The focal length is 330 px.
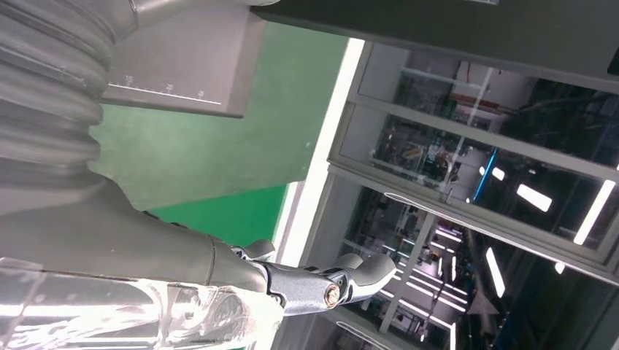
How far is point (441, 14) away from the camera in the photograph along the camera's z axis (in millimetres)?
368

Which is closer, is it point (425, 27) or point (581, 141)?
point (425, 27)

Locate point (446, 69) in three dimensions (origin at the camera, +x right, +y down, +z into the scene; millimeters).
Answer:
(1250, -972, 2985)

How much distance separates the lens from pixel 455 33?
0.37 metres

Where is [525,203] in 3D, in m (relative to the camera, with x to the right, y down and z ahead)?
(1.777, 0.245, 2.662)

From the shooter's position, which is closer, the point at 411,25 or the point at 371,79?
the point at 411,25

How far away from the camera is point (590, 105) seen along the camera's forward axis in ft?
8.29

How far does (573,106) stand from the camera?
2.57 metres

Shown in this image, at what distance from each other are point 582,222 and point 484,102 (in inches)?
47.70

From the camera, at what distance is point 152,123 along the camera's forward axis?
43.1 cm

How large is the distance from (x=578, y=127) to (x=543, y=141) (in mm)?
249

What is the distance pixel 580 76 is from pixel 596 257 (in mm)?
2776

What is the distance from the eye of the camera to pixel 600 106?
2495mm

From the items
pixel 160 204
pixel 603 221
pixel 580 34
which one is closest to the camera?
pixel 580 34

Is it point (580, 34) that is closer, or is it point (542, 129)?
point (580, 34)

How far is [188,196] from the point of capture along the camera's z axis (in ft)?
1.77

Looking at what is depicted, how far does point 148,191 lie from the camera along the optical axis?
1.516ft

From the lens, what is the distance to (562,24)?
32.2cm

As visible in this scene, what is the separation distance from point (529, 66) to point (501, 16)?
6.2cm

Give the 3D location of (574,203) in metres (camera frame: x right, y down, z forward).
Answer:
(2.057, 0.226, 2.511)

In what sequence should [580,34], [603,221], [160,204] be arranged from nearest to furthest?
[580,34]
[160,204]
[603,221]

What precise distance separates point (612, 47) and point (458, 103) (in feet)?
9.44

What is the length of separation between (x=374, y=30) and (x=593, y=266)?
9.281ft
